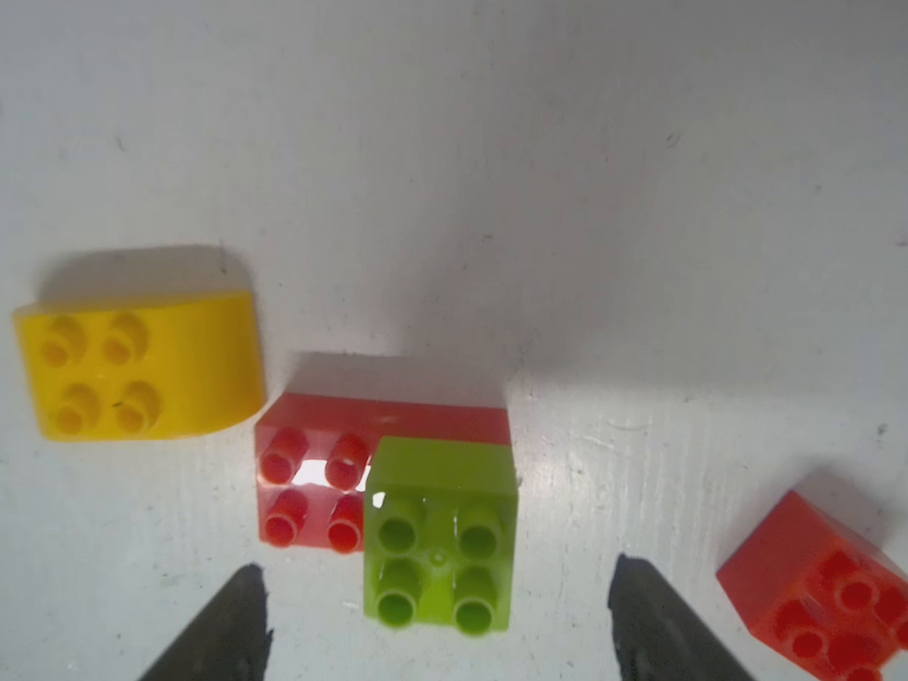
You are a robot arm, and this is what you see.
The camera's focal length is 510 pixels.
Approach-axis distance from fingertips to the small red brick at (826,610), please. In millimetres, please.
18 mm
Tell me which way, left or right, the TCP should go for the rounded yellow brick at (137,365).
Left
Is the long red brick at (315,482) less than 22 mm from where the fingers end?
Nope
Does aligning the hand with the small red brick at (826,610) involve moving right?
Yep
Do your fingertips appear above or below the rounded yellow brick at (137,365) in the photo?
Below
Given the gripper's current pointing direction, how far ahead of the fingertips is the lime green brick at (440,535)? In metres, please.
0.013 m
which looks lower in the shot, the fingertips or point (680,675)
Point (680,675)
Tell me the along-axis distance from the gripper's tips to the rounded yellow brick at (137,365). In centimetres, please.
4.2 cm
